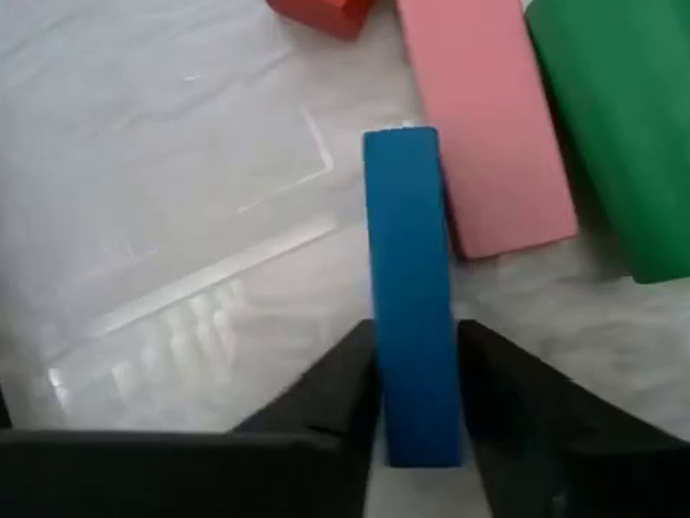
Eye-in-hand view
1. Is the blue block at column 408, row 242 down or up from the pink block at column 469, row 48 as it appears in the image?
Down
2. With the wrist camera held in place, toward which side should the pink block at column 469, row 48 be moved to centre it horizontally in the image?
Left
3. Based on the image, is the blue block at column 408, row 242 more than 0.03m across?
Nope
